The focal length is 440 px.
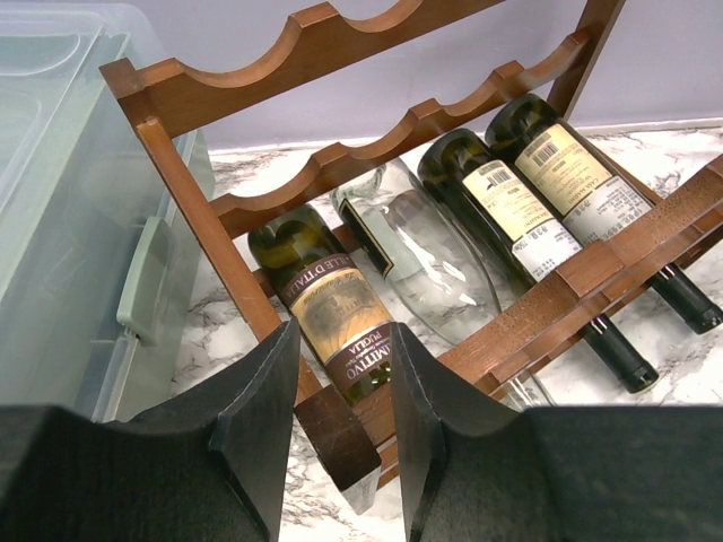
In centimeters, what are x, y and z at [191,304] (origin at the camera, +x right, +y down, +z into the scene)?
(-17.7, 2.8, 45.1)

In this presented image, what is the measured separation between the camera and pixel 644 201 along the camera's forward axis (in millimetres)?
417

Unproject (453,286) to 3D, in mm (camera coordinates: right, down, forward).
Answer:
(78, 9, 393)

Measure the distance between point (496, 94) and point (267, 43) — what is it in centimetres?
23.7

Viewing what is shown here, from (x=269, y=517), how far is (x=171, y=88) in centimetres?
21.4

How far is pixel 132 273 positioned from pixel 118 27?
0.651ft

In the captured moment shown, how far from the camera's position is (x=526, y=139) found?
46.4cm

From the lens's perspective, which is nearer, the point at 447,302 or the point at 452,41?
the point at 447,302

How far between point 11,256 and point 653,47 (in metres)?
0.636

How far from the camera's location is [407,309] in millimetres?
446

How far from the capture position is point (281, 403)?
0.113 meters

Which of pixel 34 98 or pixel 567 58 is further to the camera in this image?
pixel 567 58

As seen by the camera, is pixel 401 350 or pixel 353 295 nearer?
pixel 401 350

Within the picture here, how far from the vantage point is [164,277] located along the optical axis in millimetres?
344

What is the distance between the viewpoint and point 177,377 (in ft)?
1.355

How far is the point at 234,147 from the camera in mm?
565

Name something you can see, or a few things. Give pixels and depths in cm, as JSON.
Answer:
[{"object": "green bottle labelled Primitivo", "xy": [329, 298], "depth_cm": 35.9}, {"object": "rack", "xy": [338, 35], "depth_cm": 26.0}, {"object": "corner block", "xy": [338, 434], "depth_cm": 12.7}]

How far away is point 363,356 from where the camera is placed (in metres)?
0.342
